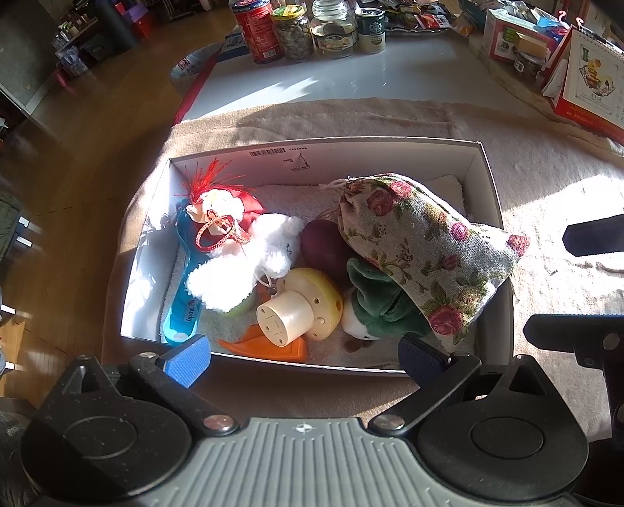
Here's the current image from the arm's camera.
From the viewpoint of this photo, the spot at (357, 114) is 388 millimeters away.
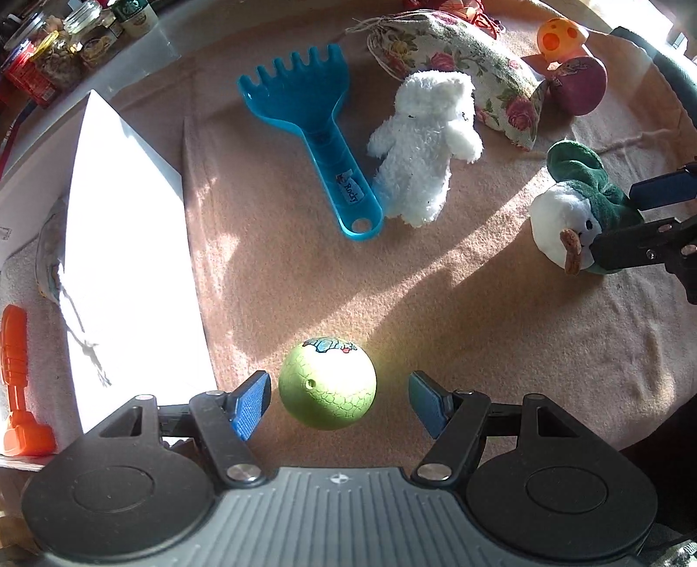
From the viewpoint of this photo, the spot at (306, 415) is 138 millimeters away.
